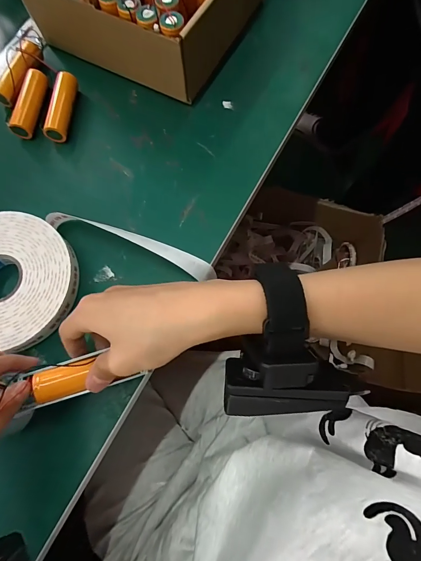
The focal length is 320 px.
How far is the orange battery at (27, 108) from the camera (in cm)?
33.3
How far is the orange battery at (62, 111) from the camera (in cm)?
33.4
